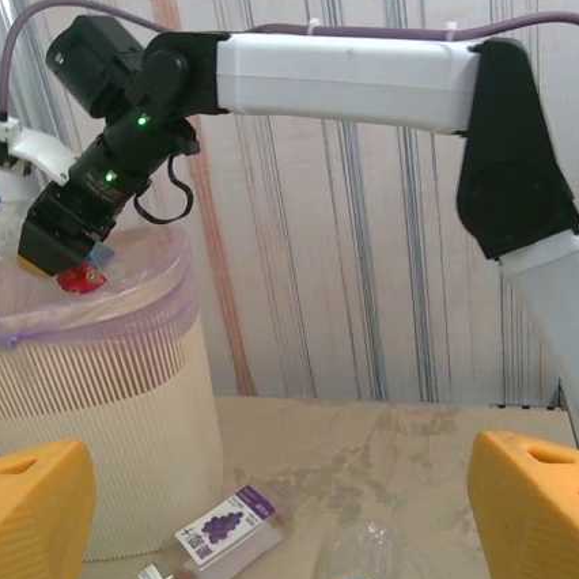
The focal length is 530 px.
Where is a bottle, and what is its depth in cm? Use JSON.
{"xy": [360, 556], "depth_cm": 45.0}
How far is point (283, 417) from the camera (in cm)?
74.9
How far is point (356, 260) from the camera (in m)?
0.753
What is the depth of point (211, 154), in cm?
76.5
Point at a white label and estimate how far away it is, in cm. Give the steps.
Location: (205, 538)
Edge pixels: (187, 550), (263, 500)
Apparent span = sqrt((263 - 187)**2 + (550 - 500)**2) = 91 px
True span ~ 8.9 cm
Depth = focal length * true span / apparent span = 530 * 8.9 / 91 = 51.8 cm
